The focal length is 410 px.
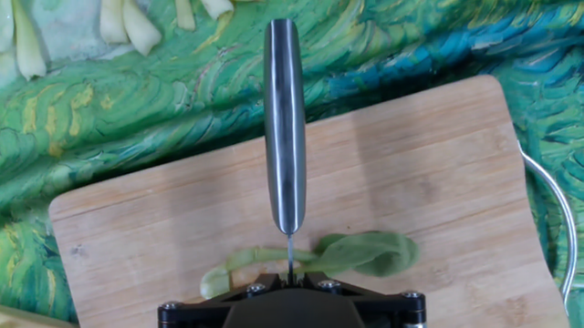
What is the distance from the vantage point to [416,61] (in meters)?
0.282

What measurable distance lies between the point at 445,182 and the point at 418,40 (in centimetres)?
10.4

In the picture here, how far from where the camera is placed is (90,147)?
11.49 inches

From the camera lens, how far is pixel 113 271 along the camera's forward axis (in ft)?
0.948

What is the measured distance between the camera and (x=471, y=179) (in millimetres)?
291

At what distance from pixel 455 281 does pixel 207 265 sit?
174 millimetres

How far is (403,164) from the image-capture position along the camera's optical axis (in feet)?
0.953

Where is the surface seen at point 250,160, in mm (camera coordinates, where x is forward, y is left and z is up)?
(291, 32, 6)

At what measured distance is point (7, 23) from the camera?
310 millimetres

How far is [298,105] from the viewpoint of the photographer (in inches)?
6.46

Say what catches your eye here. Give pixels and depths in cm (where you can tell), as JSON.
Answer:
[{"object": "bamboo cutting board", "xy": [438, 164], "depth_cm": 29.1}, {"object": "steel knife", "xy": [286, 118], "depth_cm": 16.3}, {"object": "thin white cable", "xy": [569, 222]}, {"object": "small green pakchoi", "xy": [364, 253], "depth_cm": 27.4}]

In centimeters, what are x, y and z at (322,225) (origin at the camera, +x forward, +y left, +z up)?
(28.9, -1.9, -3.9)

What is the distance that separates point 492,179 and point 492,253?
5.2 centimetres

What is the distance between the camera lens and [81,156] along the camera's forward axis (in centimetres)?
28.5

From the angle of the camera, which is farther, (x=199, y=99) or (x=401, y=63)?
(x=199, y=99)

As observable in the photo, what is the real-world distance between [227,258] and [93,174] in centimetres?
11.0

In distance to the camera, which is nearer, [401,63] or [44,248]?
[401,63]
